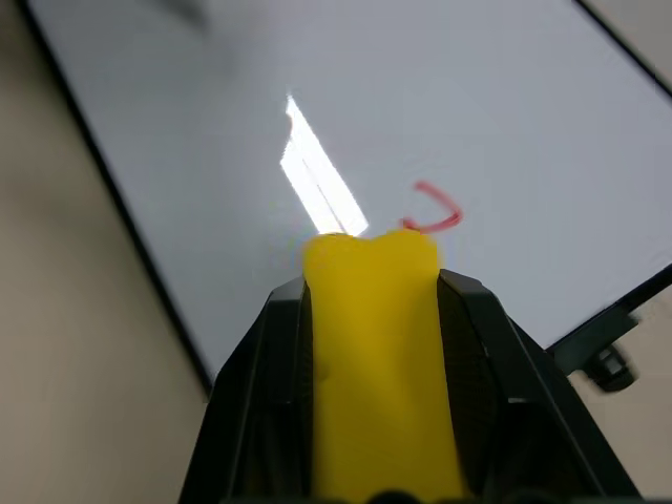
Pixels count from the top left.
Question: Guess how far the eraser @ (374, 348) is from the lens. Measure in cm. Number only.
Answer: 8.5

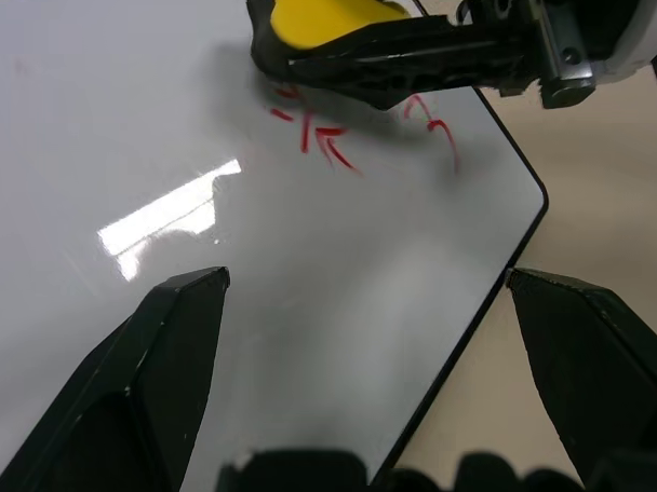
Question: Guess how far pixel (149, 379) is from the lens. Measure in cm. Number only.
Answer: 6.3

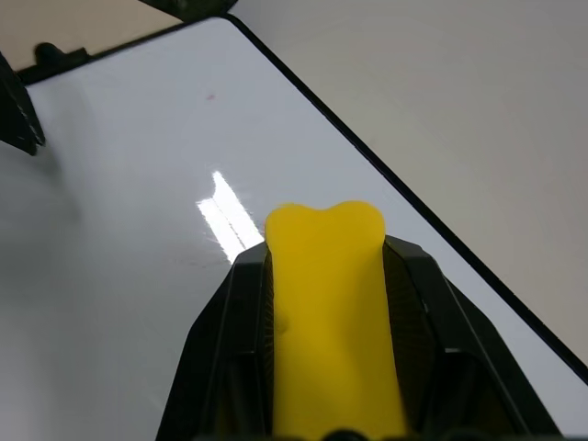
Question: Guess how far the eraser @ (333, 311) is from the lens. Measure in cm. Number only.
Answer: 8.5

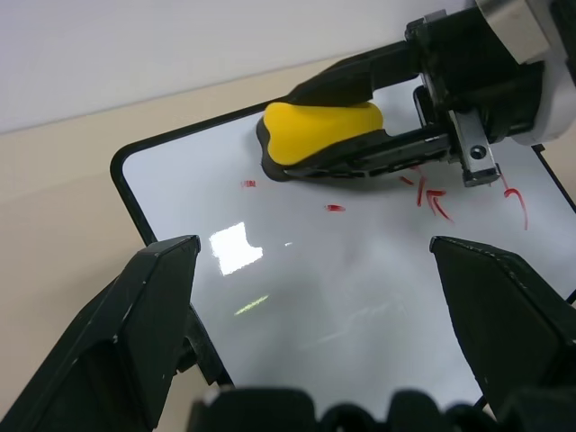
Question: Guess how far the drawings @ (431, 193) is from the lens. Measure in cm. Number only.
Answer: 19.2

